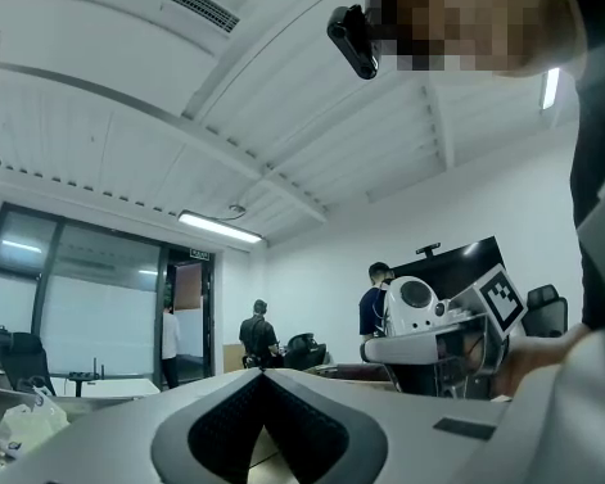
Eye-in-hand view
please estimate depth for the point at x=120, y=184
(1) 14.62 m (2) 3.58 m (3) 7.24 m (4) 1.77 m
4
closer to camera: the point at x=346, y=164 or the point at x=189, y=135?
(1) the point at x=346, y=164 (2) the point at x=189, y=135
2
distance from camera to the point at x=316, y=303?
(1) 1.07 m (2) 0.64 m (3) 1.78 m (4) 2.96 m
4
Find the distance between the point at x=154, y=372 and the camera.
(1) 2.74 m (2) 4.06 m (3) 1.85 m
3
Which one is closer to the lens, the point at x=301, y=111 or the point at x=104, y=231, in this image?
(1) the point at x=104, y=231 (2) the point at x=301, y=111
2
